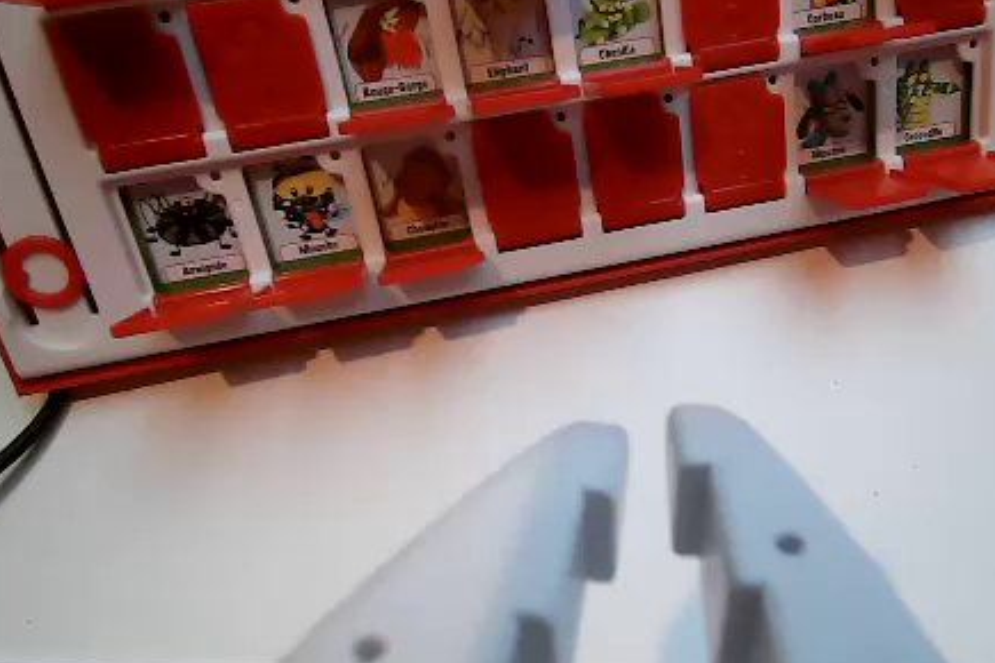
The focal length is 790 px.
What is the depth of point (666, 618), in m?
0.209
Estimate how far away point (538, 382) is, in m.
0.234
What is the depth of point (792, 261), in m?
0.251
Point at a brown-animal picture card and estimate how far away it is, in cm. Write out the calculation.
Location: (380, 26)
Edges: (337, 53), (432, 35)
Span in the image = √((432 − 337)² + (53 − 35)²) = 97 px
Real span ≈ 2.5 cm
Depth = focal length × real span / span in the image = 790 × 2.5 / 97 = 20.4 cm
